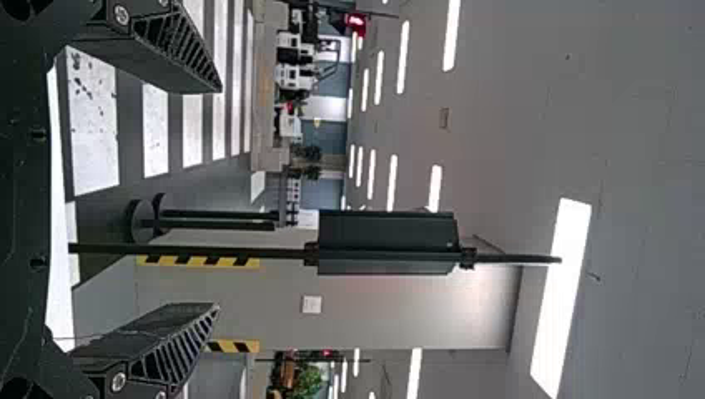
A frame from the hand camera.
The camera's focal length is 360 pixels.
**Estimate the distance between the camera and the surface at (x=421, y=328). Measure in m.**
I'd estimate 2.59 m.

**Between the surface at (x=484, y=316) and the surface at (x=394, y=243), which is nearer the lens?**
It's the surface at (x=394, y=243).

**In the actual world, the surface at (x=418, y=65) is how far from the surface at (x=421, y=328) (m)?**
The distance is about 4.12 m.

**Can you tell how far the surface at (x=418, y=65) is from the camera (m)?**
Its depth is about 5.43 m.

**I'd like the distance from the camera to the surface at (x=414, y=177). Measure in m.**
Its depth is about 5.37 m.

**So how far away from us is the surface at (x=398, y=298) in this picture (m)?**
That's 2.54 m.

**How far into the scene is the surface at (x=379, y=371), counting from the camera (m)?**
Maybe 6.30 m.

